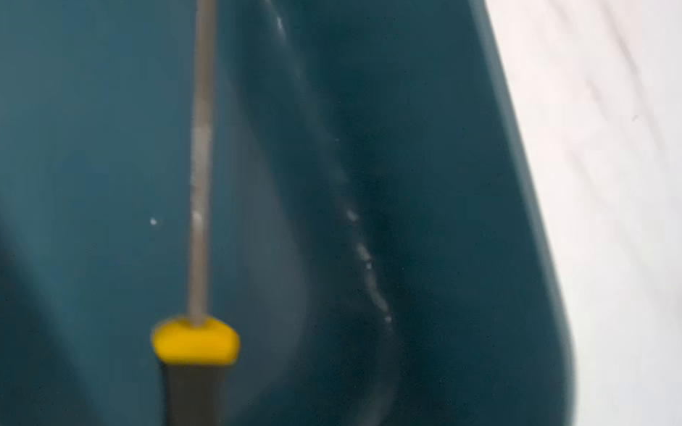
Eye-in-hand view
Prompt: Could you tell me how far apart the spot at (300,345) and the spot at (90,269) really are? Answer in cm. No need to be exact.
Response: around 8 cm

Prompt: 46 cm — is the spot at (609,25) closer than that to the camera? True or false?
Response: true

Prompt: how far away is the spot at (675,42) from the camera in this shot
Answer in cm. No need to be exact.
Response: around 35 cm

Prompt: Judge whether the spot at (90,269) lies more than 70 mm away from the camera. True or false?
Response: true

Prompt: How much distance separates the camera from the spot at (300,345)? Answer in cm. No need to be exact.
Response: around 18 cm

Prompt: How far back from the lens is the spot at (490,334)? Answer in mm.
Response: around 179 mm

